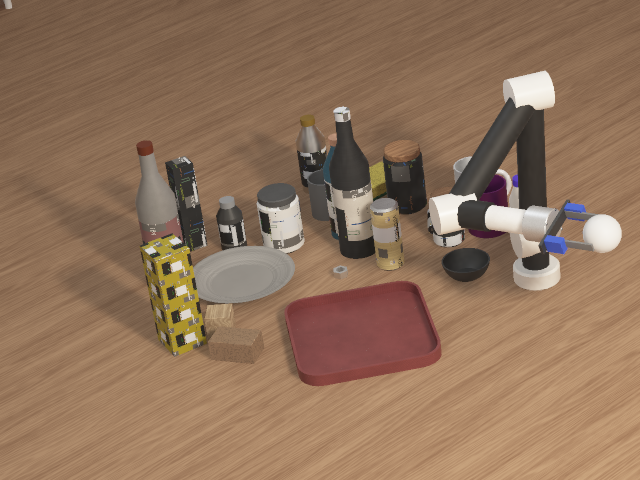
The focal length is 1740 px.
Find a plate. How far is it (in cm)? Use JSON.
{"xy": [242, 274], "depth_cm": 336.2}
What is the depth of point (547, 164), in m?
3.604
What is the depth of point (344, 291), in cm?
322.7
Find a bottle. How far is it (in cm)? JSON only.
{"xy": [310, 149], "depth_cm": 356.3}
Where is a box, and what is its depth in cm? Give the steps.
Location: (173, 294)
Edge pixels: (162, 237), (185, 351)
Apparent size = sqrt((185 - 162)**2 + (351 - 237)**2) = 116 px
True size ~ 21.4 cm
Depth = focal length * true size / apparent size = 1740 * 21.4 / 116 = 321.0 cm
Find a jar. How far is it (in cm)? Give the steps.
Location: (405, 175)
Edge pixels: (400, 140), (408, 213)
Apparent size = sqrt((408 - 400)**2 + (213 - 140)**2) = 73 px
True size ~ 14.8 cm
Depth = focal length * true size / apparent size = 1740 * 14.8 / 73 = 352.8 cm
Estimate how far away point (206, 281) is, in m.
3.349
